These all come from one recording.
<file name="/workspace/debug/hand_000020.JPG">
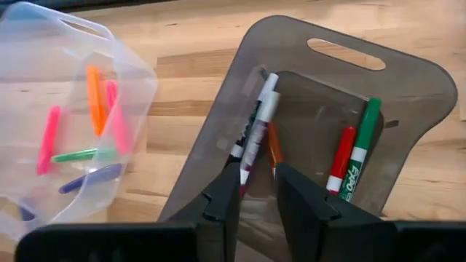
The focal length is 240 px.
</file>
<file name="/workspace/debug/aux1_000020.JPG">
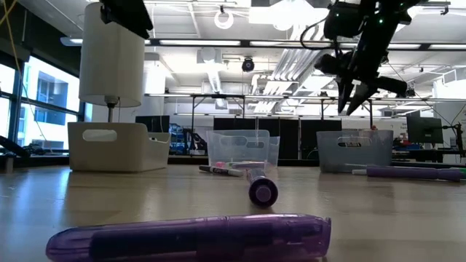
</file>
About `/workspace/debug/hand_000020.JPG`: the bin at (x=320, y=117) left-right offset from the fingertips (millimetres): 70 to the right
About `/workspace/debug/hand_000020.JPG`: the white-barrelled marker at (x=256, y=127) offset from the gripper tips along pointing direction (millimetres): 120
